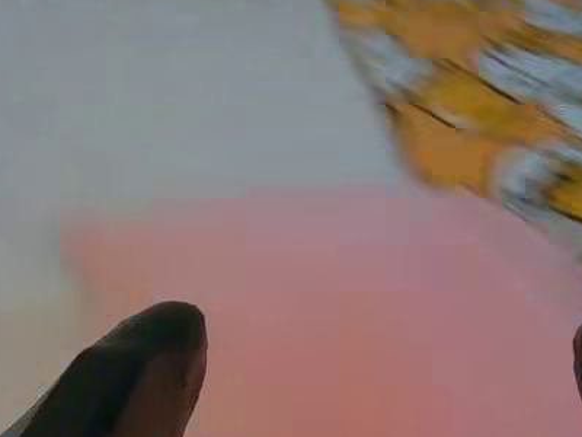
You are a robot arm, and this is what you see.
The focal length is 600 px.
How far into the scene is the spot at pixel [429, 162], counting from the camera? Use m.
Answer: 0.508 meters
Given 0.4 meters, is the spot at pixel [338, 101] nearer the camera than that? Answer yes or no.
Answer: no
The spot at pixel [466, 118]: more than 0.8 meters from the lens or not? Answer yes or no.
Answer: no
Guess how far the spot at pixel [371, 117] is from the lens. Use m.
Answer: 0.573 meters
Tell me the distance between the spot at pixel [459, 131] and the spot at pixel [489, 155]. Use m.
Answer: 0.044 meters
What's the range from the camera to the spot at pixel [459, 131]? Use m.
Answer: 0.548 meters
From where this photo was taken, how far away is the spot at pixel [489, 155]? Use m.
Answer: 0.517 meters
Tell me the distance between the spot at pixel [371, 117] and the spot at pixel [86, 391]. Use m.
Answer: 0.525 meters
